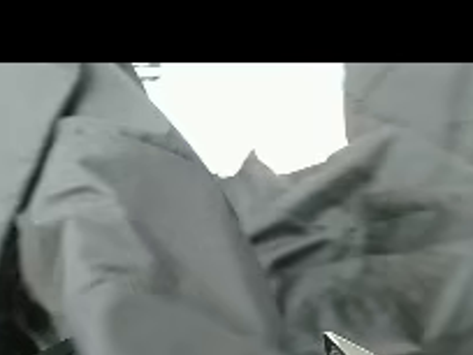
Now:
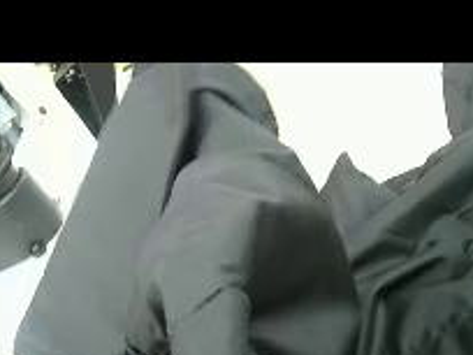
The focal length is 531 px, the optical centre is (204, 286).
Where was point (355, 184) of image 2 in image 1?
[262, 170]
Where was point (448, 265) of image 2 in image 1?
[333, 247]
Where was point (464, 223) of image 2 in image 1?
[349, 214]
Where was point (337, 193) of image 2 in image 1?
[245, 177]
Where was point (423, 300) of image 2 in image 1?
[311, 274]
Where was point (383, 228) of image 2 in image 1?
[283, 211]
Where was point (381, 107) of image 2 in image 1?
[286, 106]
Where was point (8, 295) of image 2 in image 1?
out of view
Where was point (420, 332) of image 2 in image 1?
[307, 301]
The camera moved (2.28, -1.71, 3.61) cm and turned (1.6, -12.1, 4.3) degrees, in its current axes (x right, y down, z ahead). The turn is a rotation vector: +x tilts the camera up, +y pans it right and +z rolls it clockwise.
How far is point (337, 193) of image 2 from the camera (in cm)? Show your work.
In image 1: (245, 177)
Lens distortion: small
With the camera's turn undone = (245, 177) rotated by (-1.6, 12.1, -4.3) degrees = (353, 181)
Parallax in x = 353 - 337 = 16 px
Pixels from centre = 353 - 204 = 149 px
Depth = (focal length · move right - pixels from centre · move ahead) / parallax = (531 · 2.28 - 149 · 3.61) / 16 = (1210.68 - 537.89) / 16 = 672.79 / 16 = 42.0 cm
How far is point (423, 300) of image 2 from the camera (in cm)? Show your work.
In image 1: (311, 274)
Lens distortion: small
With the camera's turn undone = (311, 274) rotated by (-1.6, 12.1, -4.3) degrees = (434, 276)
Parallax in y = 276 - 300 = -24 px
Pixels from centre = 276 - 286 = -10 px
Depth = (focal length · move down - pixels from centre · move ahead) / parallax = (531 · (-1.71) - (-10) · 3.61) / (-24) = (-908.01 - (-36.1)) / (-24) = -871.91 / (-24) = 36.3 cm
